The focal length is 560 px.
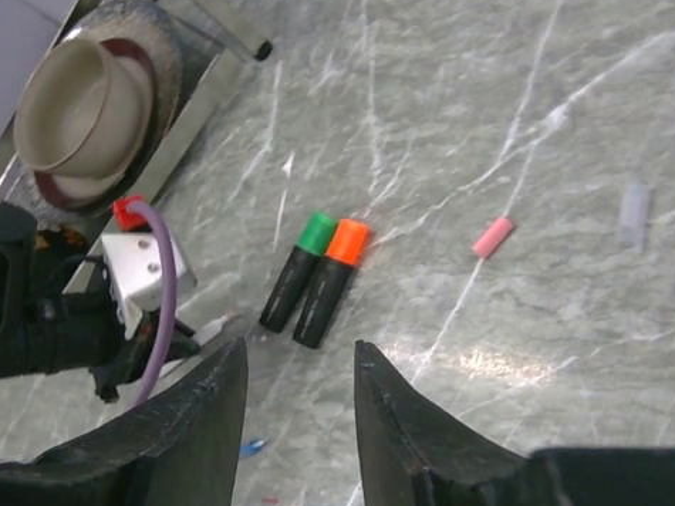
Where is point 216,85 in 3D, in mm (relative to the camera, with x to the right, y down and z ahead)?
(-124, -171, 579)

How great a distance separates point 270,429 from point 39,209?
0.401 m

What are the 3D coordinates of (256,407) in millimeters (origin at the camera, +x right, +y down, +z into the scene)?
(-67, 128, 455)

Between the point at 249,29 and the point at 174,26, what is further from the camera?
the point at 174,26

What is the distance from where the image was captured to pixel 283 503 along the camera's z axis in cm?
41.3

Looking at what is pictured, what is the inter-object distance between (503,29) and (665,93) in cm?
13.3

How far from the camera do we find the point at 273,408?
0.446 metres

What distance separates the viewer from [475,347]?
0.376 meters

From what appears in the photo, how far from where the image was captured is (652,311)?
0.328 m

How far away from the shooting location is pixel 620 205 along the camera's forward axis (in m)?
0.358

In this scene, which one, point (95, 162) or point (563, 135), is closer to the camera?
point (563, 135)

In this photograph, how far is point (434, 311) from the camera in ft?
1.313

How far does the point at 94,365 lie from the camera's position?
1.317 feet

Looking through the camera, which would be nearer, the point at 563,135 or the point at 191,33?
the point at 563,135

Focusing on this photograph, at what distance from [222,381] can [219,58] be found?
52.2 cm

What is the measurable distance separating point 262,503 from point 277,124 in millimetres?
342

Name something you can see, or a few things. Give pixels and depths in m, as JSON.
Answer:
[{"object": "black highlighters", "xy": [320, 296], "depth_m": 0.437}]

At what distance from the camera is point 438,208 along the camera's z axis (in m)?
0.425
